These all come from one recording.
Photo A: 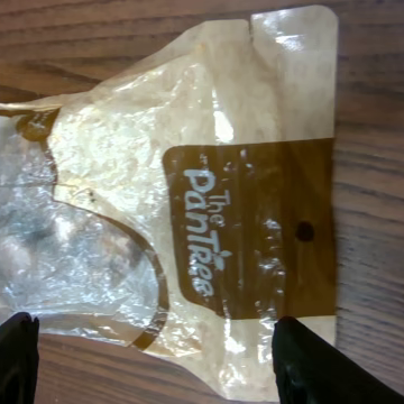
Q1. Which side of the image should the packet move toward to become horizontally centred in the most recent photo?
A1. right

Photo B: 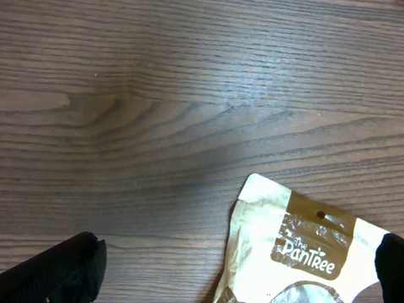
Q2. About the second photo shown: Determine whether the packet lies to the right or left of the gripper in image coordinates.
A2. right

